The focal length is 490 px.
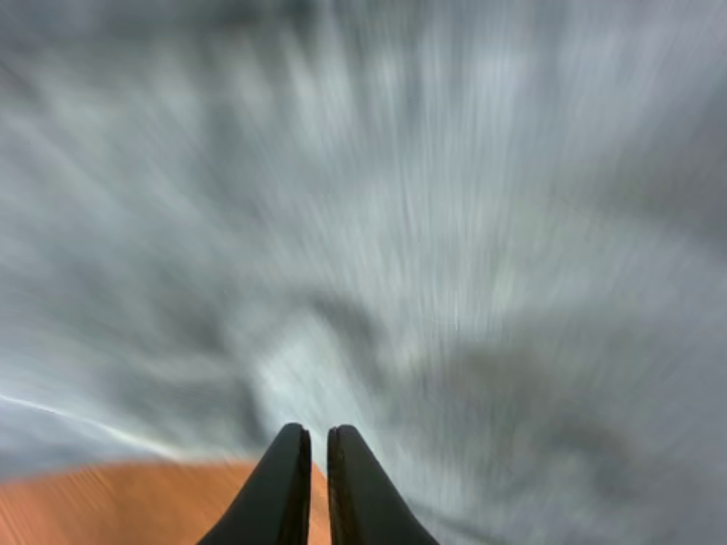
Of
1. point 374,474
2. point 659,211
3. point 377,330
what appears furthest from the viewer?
point 377,330

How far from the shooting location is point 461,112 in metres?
0.175

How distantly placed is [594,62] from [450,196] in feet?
0.192

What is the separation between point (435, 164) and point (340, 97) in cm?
5.2

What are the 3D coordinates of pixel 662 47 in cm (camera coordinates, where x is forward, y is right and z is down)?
(14.4, 8.3, -6.3)

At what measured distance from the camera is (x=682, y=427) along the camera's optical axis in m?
0.150

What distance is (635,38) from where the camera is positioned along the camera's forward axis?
0.482 ft

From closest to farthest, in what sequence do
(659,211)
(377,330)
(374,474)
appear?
(374,474) → (659,211) → (377,330)

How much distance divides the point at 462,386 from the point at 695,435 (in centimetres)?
6.9

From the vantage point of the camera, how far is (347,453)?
78 mm

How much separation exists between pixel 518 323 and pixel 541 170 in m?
0.051

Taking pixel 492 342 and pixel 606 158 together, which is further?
pixel 492 342

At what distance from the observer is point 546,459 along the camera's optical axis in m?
0.171

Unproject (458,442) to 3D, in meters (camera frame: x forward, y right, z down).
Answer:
(0.188, 0.035, 0.064)

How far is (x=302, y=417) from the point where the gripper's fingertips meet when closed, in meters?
0.140

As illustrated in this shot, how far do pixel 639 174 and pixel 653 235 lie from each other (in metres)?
0.018

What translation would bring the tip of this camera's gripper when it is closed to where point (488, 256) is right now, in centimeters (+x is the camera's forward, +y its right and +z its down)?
(8.1, 5.2, -4.0)

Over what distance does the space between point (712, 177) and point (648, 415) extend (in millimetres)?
70

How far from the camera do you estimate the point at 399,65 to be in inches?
7.32

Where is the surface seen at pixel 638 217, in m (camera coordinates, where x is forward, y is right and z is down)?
(0.151, 0.080, -0.016)

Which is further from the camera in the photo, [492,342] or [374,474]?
[492,342]

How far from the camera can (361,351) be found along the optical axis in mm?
207

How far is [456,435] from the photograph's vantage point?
0.617ft

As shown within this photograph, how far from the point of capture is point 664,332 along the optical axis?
0.493ft

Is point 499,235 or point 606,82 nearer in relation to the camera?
point 606,82

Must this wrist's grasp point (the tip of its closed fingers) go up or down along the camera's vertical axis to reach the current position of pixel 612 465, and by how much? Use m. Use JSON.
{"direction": "down", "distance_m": 0.026}

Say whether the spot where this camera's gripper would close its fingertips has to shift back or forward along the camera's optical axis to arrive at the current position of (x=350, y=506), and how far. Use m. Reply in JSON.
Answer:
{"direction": "back", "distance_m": 0.032}
